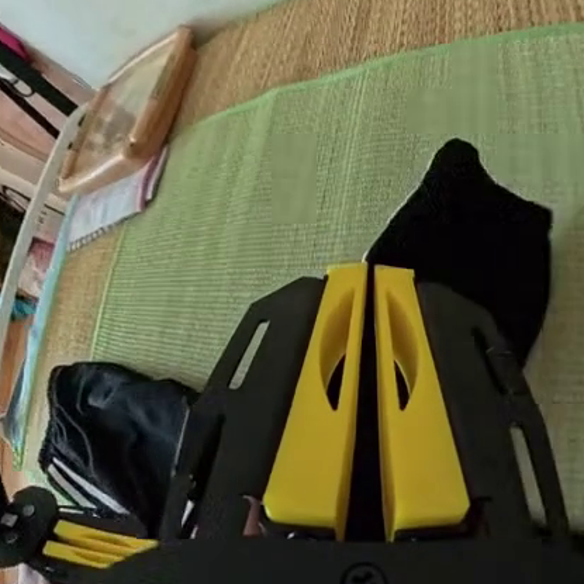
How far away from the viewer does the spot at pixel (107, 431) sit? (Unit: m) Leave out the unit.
0.668
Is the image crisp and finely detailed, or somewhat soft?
Somewhat soft
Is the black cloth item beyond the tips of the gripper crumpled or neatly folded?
Crumpled
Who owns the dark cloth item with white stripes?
The photo can't show who owns it.
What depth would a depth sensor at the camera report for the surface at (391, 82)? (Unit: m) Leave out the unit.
0.531
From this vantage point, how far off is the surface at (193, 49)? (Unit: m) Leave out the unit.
0.913
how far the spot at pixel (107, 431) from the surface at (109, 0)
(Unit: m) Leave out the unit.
1.059
